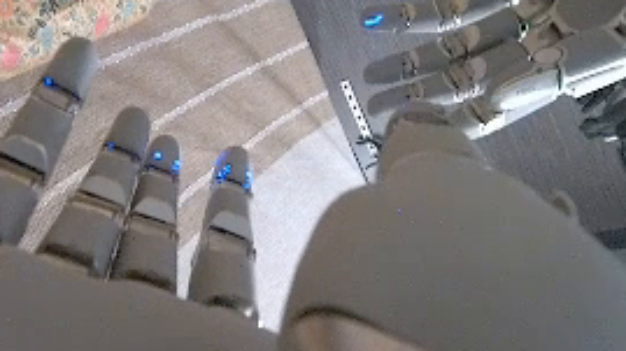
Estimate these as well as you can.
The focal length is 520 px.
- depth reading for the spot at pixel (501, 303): 0.052m
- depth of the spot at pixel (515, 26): 0.324m
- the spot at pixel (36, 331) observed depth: 0.059m
